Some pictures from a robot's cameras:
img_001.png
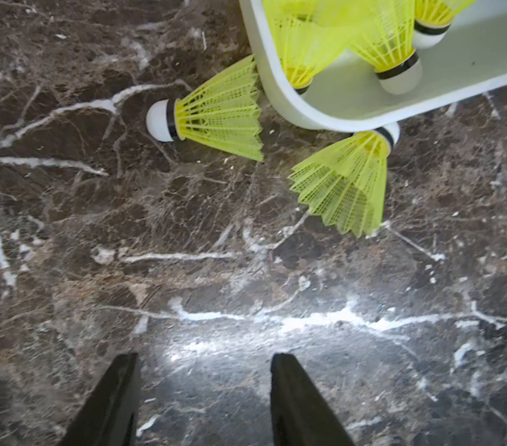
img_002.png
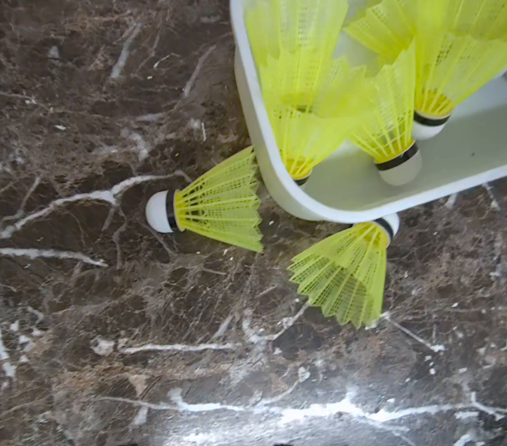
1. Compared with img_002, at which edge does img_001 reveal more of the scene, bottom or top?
Bottom
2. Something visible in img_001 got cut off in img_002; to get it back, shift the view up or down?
Down
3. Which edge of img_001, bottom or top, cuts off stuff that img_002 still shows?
Top
